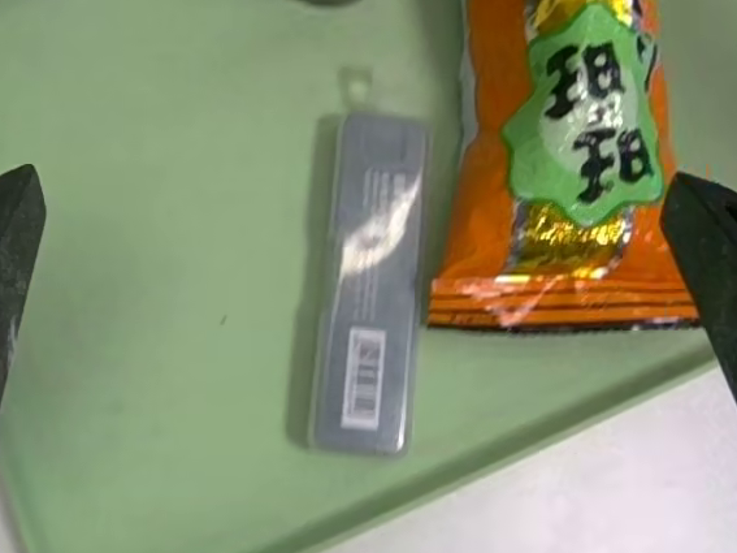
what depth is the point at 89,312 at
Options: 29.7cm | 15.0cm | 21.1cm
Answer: 29.7cm
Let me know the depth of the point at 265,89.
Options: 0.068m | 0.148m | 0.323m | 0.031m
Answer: 0.323m
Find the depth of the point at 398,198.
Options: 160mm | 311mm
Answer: 311mm
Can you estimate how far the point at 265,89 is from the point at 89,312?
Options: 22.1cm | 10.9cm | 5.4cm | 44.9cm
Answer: 10.9cm
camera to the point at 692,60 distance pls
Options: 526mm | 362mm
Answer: 362mm
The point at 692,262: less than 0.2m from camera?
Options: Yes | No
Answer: Yes
